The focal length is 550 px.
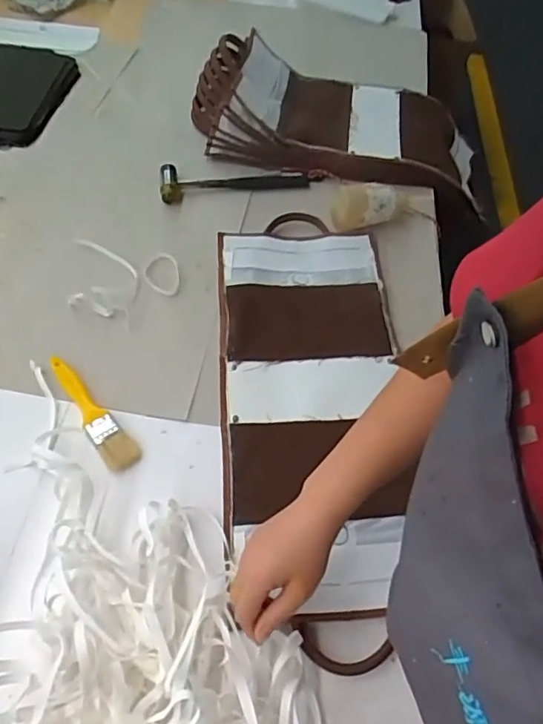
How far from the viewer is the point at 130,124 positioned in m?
1.042

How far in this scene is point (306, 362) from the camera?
705mm

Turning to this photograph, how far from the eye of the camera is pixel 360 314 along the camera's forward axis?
0.747 m

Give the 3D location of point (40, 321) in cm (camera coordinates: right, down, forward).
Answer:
(-30.2, -5.3, 72.4)

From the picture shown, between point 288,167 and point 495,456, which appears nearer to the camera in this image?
point 495,456

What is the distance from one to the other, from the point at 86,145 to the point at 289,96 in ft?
1.195

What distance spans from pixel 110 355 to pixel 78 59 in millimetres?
723

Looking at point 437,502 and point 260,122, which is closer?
point 437,502

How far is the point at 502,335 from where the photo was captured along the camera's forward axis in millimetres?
259

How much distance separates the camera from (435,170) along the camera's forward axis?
0.876 meters

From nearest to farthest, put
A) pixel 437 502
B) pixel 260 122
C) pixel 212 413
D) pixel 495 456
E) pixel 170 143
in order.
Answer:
pixel 495 456
pixel 437 502
pixel 212 413
pixel 260 122
pixel 170 143

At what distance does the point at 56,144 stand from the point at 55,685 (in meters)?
0.828

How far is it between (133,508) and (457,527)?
0.406 m

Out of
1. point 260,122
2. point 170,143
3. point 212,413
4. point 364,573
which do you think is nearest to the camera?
point 364,573

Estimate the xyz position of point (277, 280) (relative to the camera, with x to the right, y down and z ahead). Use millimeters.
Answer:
(9, -115, 780)

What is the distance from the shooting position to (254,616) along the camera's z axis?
454 millimetres

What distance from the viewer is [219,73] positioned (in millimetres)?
929

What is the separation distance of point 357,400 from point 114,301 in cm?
34.5

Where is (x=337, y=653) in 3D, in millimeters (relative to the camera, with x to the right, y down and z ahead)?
(61, 267, 508)

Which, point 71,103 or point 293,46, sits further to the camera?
point 293,46

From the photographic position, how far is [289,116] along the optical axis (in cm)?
88.3

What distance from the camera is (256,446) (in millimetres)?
647

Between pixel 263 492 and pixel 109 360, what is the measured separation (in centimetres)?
25.7
